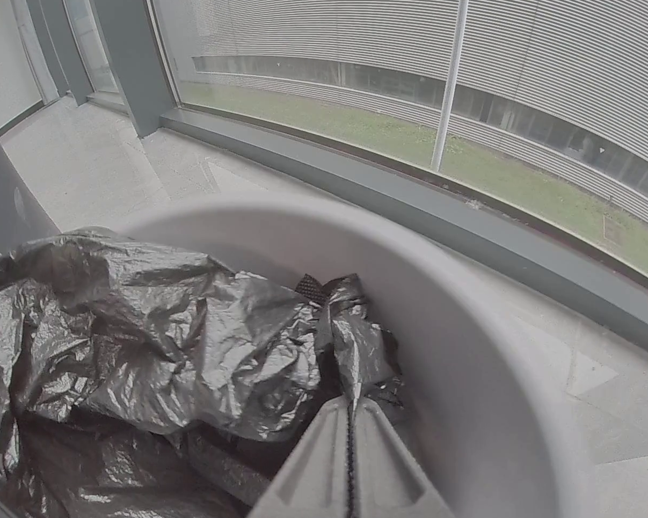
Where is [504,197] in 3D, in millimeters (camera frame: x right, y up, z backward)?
(280, 96, -377)

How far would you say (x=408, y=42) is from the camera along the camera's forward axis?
1.057ft

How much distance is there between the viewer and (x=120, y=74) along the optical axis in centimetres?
62.1

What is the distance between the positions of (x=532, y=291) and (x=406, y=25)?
419mm

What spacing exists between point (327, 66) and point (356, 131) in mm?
128

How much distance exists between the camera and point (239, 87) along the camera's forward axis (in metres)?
0.600

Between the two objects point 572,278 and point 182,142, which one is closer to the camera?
point 572,278

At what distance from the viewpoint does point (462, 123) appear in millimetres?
352

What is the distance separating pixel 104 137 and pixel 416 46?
114.5 cm

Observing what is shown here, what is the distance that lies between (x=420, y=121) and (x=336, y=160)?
16.2 cm

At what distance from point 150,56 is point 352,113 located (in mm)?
703

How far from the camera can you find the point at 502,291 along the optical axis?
343 mm

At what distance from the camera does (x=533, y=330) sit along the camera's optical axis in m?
0.301

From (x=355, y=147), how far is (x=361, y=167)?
0.058m

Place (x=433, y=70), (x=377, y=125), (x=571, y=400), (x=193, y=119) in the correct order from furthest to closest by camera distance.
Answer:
(x=193, y=119) > (x=377, y=125) > (x=433, y=70) > (x=571, y=400)

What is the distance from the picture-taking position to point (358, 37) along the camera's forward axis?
1.182 ft

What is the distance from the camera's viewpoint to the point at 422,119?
1.278ft

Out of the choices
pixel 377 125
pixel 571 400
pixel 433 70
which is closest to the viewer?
pixel 571 400

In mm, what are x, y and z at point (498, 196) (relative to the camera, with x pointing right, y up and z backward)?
(272, 98, -382)

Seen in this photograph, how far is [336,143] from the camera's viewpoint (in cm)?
51.3

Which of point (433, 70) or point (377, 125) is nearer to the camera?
point (433, 70)

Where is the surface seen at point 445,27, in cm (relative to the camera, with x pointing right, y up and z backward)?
(15.5, 30.4, -27.7)

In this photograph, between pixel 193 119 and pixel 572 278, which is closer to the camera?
pixel 572 278
